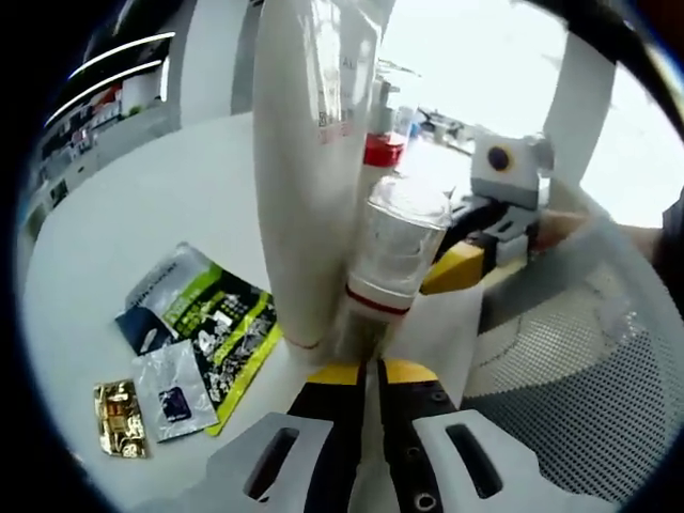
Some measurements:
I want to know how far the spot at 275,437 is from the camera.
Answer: 0.048 m
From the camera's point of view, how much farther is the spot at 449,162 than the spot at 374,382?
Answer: 0.467 m
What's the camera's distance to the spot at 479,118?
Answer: 1.571 m
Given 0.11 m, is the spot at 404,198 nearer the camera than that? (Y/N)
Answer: Y
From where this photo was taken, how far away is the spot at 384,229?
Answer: 0.069 m
